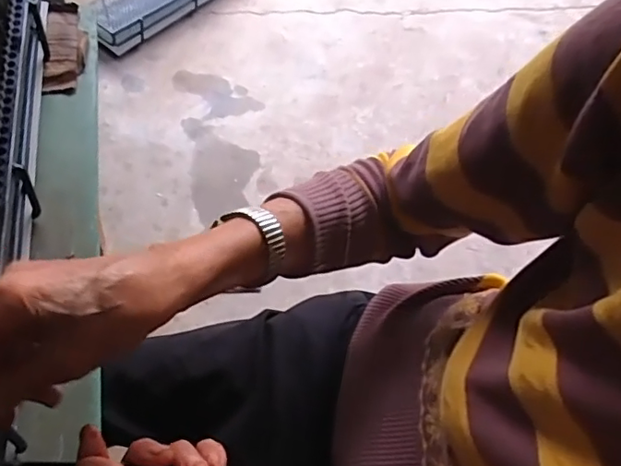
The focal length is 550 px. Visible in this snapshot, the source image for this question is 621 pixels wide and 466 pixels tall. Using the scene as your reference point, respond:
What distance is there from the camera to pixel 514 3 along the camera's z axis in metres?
2.026

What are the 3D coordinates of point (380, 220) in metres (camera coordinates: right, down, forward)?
(0.048, -0.010, 0.419)

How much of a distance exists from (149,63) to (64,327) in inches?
53.96

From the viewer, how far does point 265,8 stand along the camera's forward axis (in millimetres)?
1751

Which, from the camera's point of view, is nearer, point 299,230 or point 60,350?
point 60,350

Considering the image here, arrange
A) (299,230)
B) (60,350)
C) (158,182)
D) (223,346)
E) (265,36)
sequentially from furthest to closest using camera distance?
(265,36) > (158,182) > (223,346) > (299,230) > (60,350)

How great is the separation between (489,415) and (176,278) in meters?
0.183

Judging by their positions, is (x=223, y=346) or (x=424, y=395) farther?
(x=223, y=346)

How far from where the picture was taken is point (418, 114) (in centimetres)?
156.6

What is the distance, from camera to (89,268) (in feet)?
0.903

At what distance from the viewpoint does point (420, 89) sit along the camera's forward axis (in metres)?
1.645

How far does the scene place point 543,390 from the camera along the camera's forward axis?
28.3 centimetres

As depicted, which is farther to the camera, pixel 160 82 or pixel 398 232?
pixel 160 82

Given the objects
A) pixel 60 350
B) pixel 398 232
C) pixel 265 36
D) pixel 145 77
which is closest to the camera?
pixel 60 350

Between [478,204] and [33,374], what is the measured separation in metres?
0.274

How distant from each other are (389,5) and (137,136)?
39.11 inches

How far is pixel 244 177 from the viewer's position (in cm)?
134.2

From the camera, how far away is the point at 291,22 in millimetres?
1727

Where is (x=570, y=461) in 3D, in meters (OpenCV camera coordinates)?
(0.113, 0.102, 0.269)

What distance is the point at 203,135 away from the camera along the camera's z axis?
140.2 centimetres

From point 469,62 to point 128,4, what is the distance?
1029 mm

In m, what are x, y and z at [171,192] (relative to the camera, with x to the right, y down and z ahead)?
(-0.335, -0.096, 1.260)

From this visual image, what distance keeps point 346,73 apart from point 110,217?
2.721 ft
